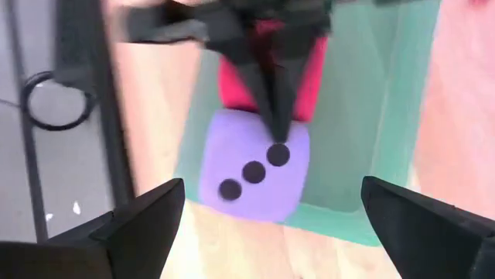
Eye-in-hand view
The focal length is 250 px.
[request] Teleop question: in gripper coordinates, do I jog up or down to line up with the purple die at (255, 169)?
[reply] Down.
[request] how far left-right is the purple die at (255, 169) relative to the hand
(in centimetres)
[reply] Left: 0.6cm.
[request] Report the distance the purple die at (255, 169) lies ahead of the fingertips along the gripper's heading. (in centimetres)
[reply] About 6.8cm.
